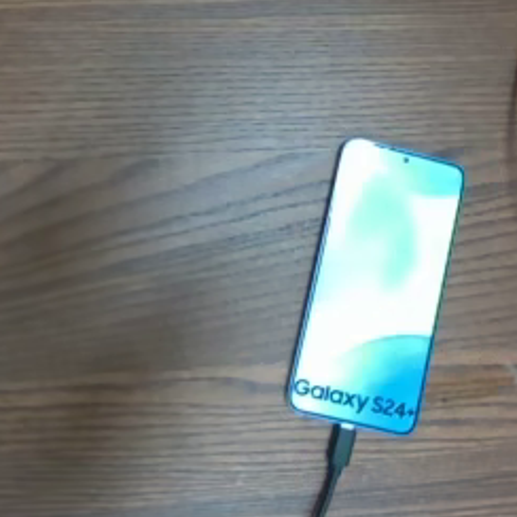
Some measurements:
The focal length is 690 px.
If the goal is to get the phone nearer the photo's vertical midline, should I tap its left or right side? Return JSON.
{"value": "right"}

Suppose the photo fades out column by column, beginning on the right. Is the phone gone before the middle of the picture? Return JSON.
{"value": "yes"}

